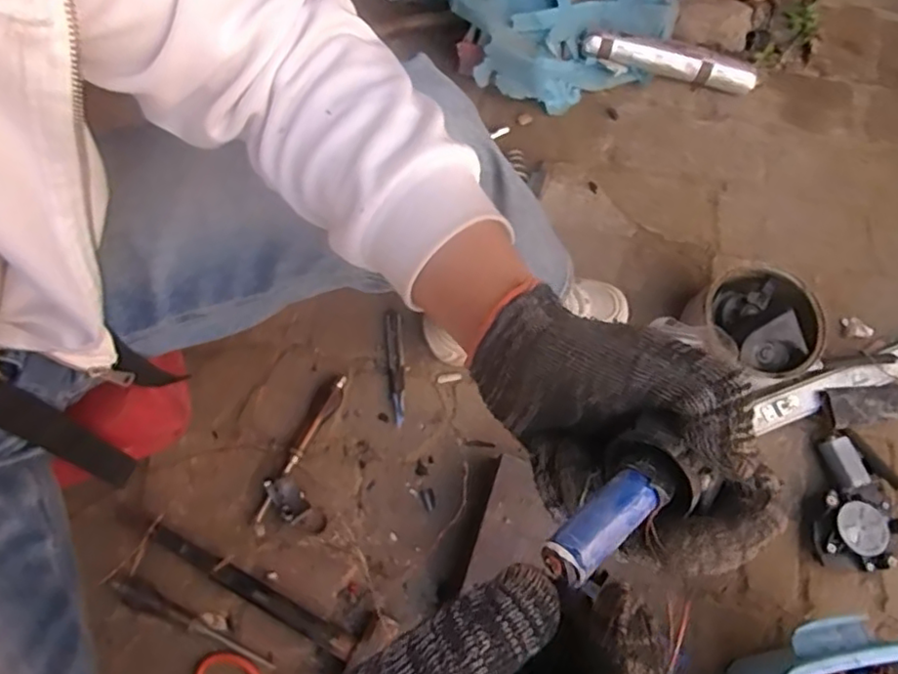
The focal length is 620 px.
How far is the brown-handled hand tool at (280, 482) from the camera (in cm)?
81.3
